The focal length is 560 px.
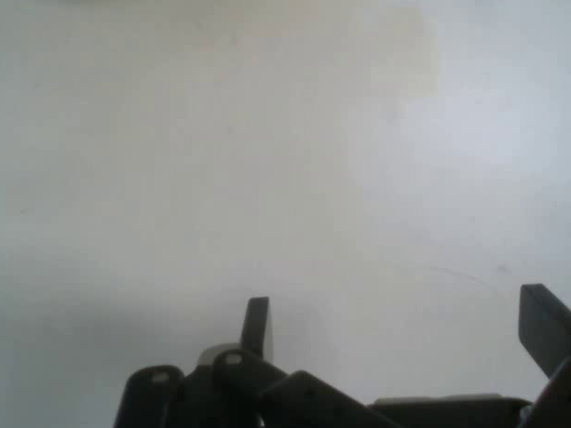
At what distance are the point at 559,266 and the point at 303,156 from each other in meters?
0.162

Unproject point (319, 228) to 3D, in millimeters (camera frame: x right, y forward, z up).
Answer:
(19, 315, -8)

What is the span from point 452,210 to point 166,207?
16.0cm

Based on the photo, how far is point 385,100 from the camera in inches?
12.43

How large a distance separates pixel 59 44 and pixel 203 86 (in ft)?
0.252

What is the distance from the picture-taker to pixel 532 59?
0.323 meters

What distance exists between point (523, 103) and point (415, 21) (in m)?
0.077

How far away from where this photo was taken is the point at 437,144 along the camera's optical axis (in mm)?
319

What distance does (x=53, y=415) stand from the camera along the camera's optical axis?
30.4 cm

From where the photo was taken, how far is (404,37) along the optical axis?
0.315m

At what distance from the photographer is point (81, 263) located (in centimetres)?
30.3

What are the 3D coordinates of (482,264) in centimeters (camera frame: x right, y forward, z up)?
(11.3, 32.4, -2.9)

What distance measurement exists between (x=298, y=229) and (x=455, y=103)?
0.114 metres

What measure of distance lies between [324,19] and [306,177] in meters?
0.087

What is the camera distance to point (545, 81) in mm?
324

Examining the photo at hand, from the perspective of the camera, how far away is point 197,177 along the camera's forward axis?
12.10 inches

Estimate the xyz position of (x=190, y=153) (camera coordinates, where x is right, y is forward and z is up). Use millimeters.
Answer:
(-52, 306, 33)

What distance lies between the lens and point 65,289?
0.303 metres
